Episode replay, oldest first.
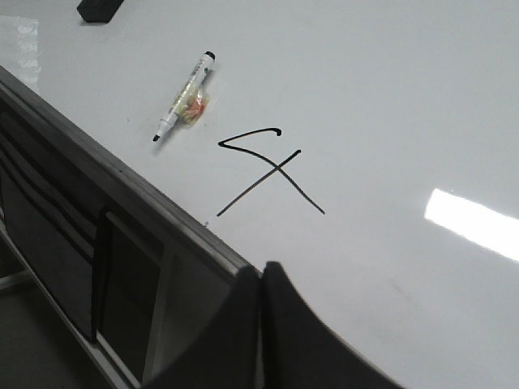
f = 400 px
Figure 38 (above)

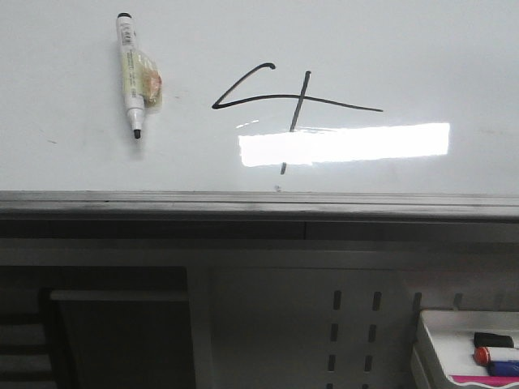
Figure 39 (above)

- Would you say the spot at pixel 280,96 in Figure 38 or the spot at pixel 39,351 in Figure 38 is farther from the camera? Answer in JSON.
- {"estimate": "spot at pixel 39,351 in Figure 38"}
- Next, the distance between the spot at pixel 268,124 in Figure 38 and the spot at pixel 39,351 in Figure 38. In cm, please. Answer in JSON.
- {"estimate_cm": 109.4}
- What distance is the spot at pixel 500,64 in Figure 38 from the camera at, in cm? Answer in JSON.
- {"estimate_cm": 37.8}
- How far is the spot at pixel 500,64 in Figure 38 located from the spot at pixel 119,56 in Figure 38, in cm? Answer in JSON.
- {"estimate_cm": 47.1}
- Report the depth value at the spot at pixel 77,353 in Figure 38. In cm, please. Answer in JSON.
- {"estimate_cm": 111.2}
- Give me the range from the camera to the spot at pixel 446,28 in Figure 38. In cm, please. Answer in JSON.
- {"estimate_cm": 41.7}
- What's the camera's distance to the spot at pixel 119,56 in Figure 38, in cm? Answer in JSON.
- {"estimate_cm": 56.5}
